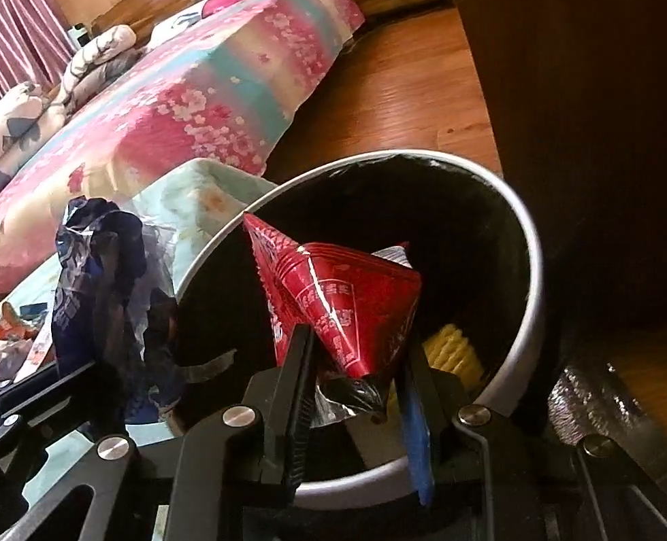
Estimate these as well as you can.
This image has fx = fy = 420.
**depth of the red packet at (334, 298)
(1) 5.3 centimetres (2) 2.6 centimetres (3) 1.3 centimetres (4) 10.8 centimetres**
(4)

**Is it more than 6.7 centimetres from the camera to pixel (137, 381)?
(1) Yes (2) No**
(1)

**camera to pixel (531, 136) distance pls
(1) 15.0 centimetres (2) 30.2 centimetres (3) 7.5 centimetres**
(2)

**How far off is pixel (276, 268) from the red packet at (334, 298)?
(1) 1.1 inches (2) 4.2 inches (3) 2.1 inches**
(1)

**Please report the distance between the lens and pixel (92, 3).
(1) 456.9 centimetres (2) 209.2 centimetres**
(2)

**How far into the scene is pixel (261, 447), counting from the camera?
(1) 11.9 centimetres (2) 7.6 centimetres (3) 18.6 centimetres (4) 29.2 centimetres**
(2)

